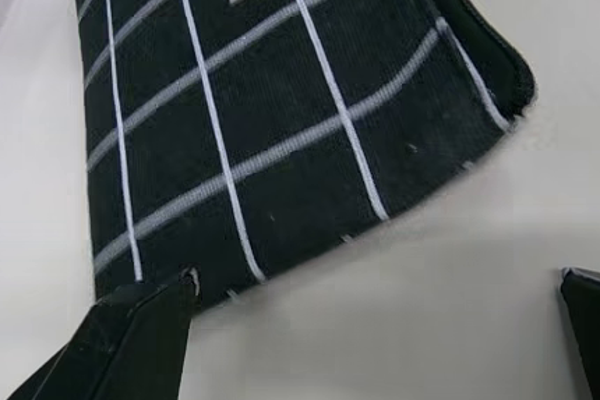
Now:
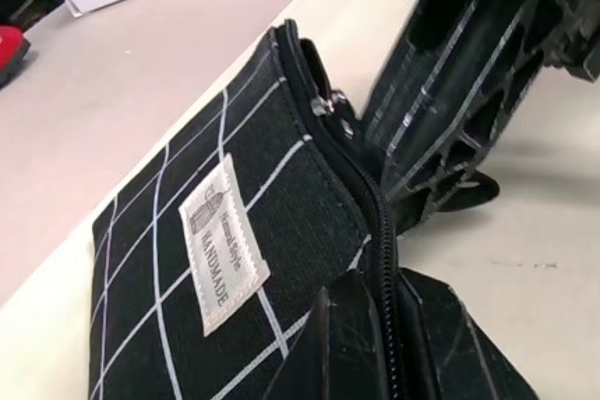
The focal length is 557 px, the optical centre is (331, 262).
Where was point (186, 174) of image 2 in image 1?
out of view
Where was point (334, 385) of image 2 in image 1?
on the gripper
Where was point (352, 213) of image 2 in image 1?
moved
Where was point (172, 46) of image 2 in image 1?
out of view
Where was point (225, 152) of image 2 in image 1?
out of view
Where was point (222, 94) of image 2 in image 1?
out of view
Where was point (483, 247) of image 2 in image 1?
out of view
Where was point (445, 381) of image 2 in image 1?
on the gripper
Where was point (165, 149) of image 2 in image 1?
out of view
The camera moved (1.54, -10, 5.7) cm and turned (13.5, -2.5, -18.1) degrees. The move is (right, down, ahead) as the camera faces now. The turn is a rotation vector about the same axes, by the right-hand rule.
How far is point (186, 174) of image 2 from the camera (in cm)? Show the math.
Match in image 1: out of view, so can't triangulate
Depth by eye: about 18.0 cm
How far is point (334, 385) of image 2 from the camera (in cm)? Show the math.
Match in image 1: it moves with the camera, so can't triangulate
Depth by eye: about 6.7 cm
